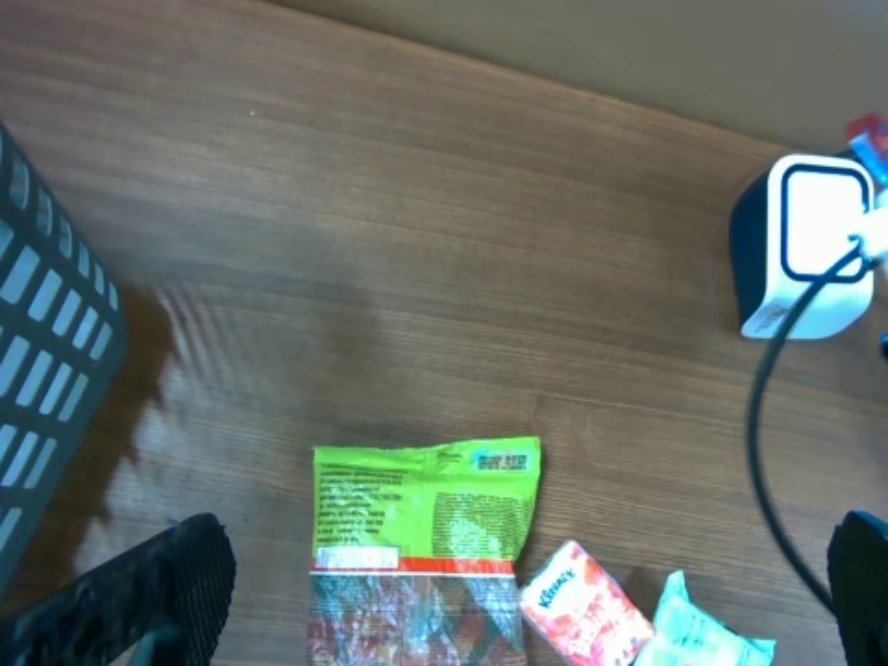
Query: Hey, is the white barcode scanner @ (801, 206) within 0.77 m of your fingertips right now? (yes/no)
Result: Yes.
Query: How far must the arm move sideways so the gripper is aligned with the green snack bag @ (424, 509)? No need to be exact.
Result: Left by 0.07 m.
